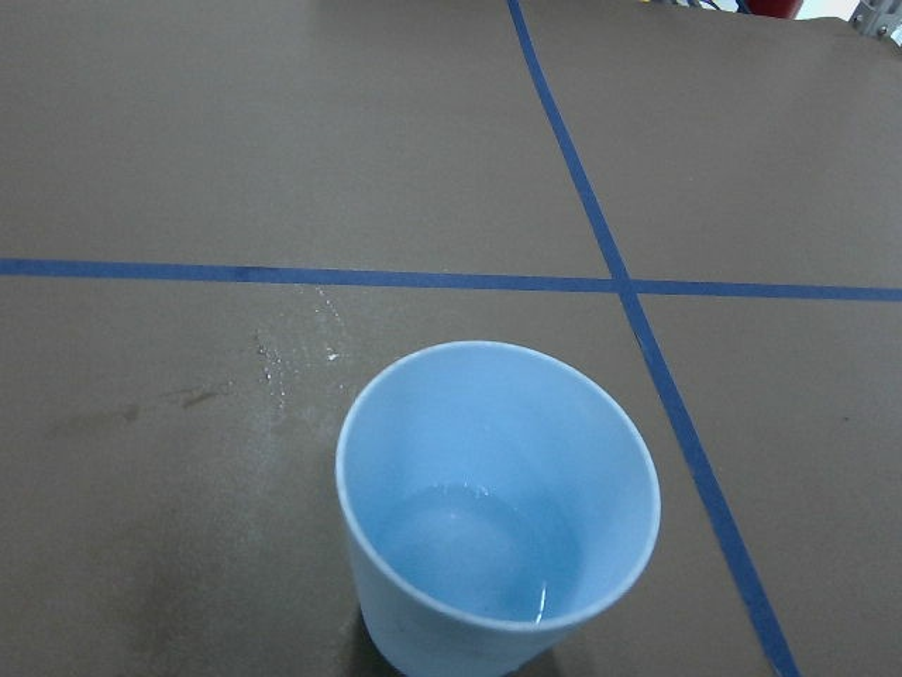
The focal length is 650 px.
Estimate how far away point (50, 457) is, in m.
0.223
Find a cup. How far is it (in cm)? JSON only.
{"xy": [499, 494], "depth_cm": 21.6}
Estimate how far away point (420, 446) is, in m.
0.198
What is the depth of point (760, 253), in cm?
37.2
